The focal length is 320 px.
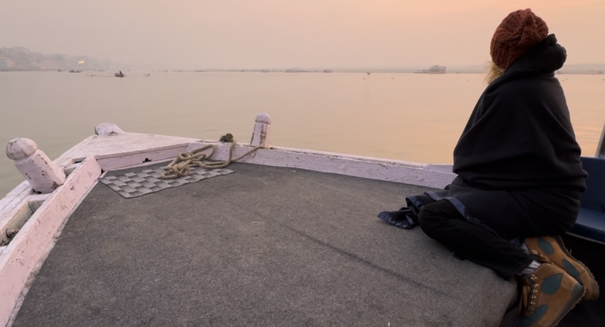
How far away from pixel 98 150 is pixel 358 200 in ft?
10.5

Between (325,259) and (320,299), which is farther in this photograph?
(325,259)

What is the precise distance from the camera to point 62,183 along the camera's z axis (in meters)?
2.78

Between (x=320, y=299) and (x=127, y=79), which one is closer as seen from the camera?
(x=320, y=299)

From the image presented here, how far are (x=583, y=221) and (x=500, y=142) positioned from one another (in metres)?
0.97

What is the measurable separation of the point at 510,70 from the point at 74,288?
2625mm

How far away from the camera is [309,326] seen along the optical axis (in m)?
1.40

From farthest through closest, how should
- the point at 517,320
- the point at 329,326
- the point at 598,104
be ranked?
the point at 598,104, the point at 517,320, the point at 329,326

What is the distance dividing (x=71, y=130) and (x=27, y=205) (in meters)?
15.3

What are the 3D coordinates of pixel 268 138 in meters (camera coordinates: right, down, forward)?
(-0.41, -0.32, 4.14)

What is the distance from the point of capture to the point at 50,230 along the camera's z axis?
2270 millimetres

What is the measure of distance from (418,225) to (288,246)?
94 centimetres

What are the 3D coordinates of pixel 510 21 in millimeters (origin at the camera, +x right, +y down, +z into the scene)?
(1202, -816, 1718)

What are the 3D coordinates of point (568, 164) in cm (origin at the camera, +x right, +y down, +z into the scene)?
(150, 1, 166)

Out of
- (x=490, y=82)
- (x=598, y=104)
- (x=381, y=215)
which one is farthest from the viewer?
(x=598, y=104)

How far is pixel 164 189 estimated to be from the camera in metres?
3.11

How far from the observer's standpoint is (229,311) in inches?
59.9

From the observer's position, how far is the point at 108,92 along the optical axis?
1371 inches

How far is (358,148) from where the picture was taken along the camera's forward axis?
42.1ft

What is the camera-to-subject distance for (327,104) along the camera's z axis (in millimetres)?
25393

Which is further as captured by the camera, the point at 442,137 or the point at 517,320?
the point at 442,137

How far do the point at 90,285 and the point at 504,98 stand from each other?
8.00 ft

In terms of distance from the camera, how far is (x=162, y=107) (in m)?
22.7
